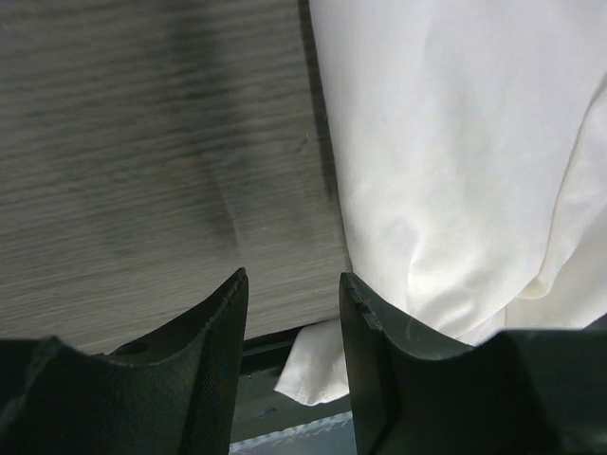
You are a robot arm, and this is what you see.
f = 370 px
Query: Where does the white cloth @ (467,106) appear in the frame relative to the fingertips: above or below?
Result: Above
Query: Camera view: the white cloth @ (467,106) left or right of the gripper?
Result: Right
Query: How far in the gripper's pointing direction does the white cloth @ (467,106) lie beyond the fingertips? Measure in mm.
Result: 34 mm
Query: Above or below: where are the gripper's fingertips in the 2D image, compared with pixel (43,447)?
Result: Above
